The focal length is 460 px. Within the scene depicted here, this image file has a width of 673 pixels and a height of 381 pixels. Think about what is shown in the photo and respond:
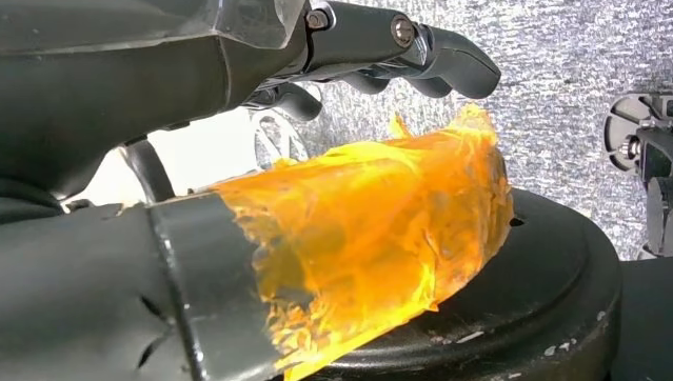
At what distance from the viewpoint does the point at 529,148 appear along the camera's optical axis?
2.001ft

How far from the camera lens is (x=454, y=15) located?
639 millimetres

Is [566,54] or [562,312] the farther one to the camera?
[566,54]

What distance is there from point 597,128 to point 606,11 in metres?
0.133

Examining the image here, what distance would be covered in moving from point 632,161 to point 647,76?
0.093m

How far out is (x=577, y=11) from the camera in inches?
19.89

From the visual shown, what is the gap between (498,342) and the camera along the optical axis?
0.081 meters

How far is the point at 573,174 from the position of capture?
1.873 feet

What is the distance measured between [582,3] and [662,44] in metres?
0.099

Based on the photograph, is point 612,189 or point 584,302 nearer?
point 584,302

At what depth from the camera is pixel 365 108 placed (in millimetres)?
810

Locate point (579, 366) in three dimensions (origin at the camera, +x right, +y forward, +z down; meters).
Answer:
(0.046, 0.081, 0.034)

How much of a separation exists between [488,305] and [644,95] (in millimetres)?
500

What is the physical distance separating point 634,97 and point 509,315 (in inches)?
19.88

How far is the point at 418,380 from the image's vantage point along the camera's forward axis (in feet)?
0.252

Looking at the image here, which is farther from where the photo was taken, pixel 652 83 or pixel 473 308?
pixel 652 83

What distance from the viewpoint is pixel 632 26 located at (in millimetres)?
466

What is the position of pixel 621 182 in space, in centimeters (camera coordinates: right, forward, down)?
(34.8, 52.5, -1.0)

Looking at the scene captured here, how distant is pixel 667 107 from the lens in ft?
1.454

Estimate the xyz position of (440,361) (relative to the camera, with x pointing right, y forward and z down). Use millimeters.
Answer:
(19, 79, 31)
